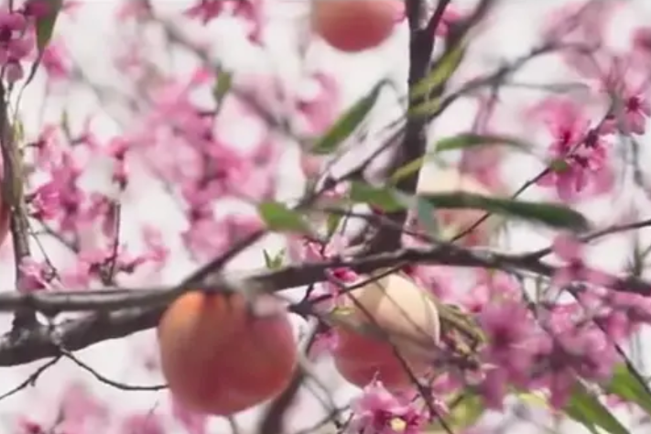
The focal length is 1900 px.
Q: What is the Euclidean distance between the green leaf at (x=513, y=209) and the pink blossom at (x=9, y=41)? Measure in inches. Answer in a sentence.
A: The real-world distance between the green leaf at (x=513, y=209) and the pink blossom at (x=9, y=41) is approximately 15.2in.
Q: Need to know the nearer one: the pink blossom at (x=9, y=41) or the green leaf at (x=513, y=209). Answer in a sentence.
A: Between the pink blossom at (x=9, y=41) and the green leaf at (x=513, y=209), the one more in the foreground is the green leaf.
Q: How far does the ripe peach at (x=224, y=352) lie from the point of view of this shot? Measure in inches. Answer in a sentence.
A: Looking through the camera, the ripe peach at (x=224, y=352) is about 38.4in away.
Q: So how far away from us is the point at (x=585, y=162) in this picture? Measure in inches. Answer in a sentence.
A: The range from the camera to the point at (x=585, y=162) is 44.6in.
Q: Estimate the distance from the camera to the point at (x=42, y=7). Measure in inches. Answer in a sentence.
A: The point at (x=42, y=7) is at a depth of 45.9in.
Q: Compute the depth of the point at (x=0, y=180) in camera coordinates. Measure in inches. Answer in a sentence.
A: The point at (x=0, y=180) has a depth from the camera of 48.7in.
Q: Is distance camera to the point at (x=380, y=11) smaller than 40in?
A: No
